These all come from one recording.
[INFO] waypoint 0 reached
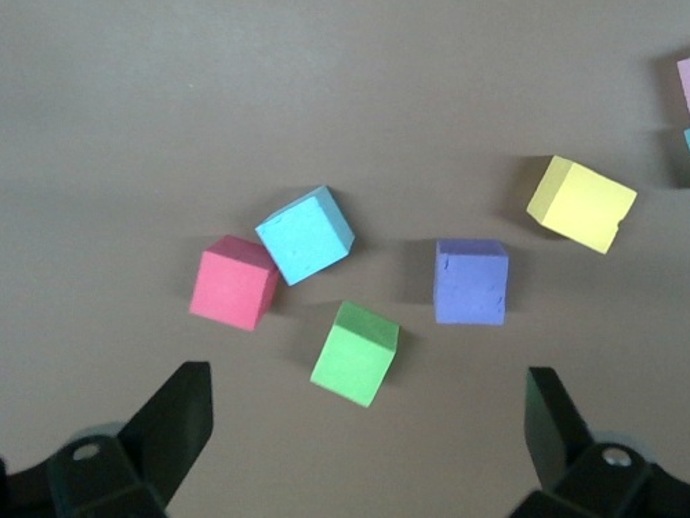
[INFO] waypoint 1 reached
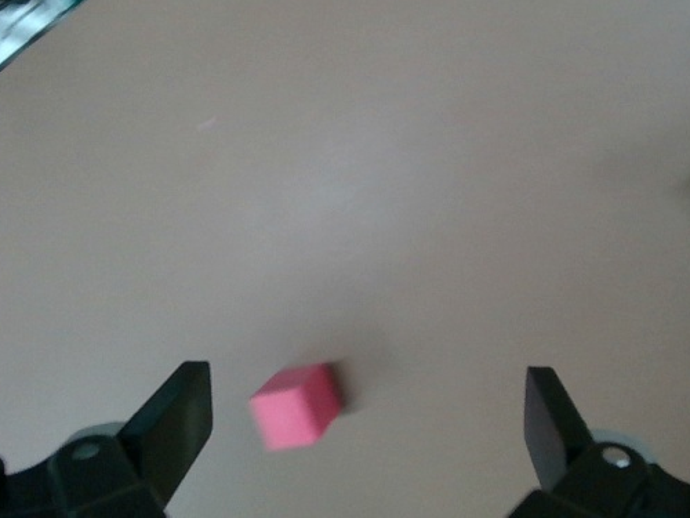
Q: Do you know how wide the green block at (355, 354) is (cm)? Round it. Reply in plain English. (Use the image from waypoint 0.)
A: From the image, the width of the green block at (355, 354) is estimated at 6 centimetres.
